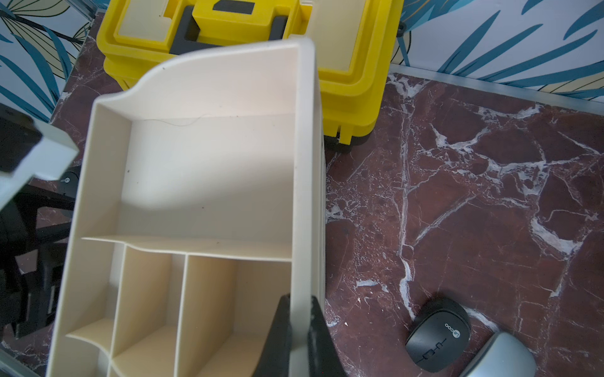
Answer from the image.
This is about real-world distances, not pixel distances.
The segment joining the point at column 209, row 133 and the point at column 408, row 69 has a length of 39 cm.
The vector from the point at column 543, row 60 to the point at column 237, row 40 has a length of 44 cm.
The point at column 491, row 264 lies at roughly 32 cm from the camera.
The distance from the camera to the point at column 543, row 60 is 32 cm.
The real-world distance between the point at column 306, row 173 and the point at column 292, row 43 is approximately 6 cm.
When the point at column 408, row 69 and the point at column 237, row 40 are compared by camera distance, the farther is the point at column 408, row 69.
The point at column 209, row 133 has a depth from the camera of 16 cm.
